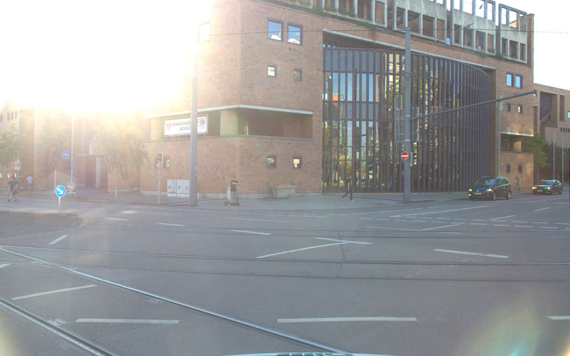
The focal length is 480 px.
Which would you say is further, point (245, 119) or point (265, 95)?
point (245, 119)

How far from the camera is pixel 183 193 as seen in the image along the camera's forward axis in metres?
38.2

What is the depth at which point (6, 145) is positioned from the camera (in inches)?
1865

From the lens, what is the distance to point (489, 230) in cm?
1381

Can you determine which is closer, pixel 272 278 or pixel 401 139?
pixel 272 278

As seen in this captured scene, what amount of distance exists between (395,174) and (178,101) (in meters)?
19.1

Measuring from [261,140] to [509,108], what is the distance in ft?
109

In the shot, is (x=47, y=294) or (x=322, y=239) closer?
(x=47, y=294)

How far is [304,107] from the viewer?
3813 centimetres

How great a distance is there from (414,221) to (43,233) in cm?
1161

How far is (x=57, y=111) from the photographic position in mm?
52586

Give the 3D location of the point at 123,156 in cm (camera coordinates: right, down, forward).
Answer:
(-1180, -128, 3416)

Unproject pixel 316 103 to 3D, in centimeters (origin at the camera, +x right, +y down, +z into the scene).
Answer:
(213, -549, 3884)

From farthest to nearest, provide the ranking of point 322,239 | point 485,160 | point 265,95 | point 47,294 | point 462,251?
point 485,160, point 265,95, point 322,239, point 462,251, point 47,294

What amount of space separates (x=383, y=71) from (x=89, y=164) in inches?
1403

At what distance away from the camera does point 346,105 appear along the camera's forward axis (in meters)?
39.9

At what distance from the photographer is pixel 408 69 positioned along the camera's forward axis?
1323 inches

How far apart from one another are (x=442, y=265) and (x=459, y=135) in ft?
127

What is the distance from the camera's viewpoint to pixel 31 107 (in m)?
50.5

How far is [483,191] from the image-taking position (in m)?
34.9

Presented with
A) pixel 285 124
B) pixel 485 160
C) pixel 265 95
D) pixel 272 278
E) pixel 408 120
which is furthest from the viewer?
pixel 485 160

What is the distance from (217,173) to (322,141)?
896 centimetres

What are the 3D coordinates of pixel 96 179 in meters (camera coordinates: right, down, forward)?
(-22.76, 0.52, 56.32)
